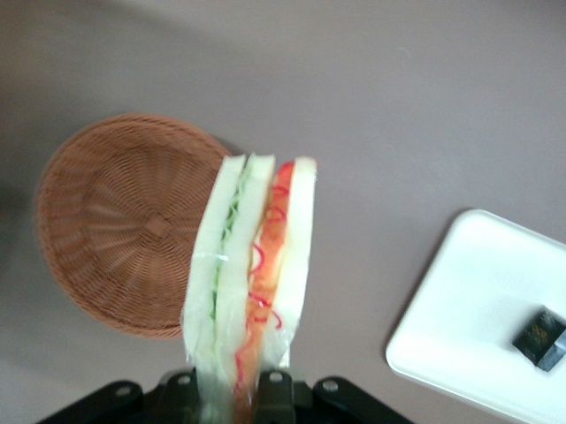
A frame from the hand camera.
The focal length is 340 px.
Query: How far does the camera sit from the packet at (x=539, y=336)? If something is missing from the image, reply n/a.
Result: 474 mm
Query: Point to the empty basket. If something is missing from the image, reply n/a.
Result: (x=125, y=222)
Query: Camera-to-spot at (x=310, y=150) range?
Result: 458 mm
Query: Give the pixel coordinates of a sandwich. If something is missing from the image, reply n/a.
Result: (x=252, y=283)
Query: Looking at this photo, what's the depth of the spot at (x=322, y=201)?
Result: 472 mm
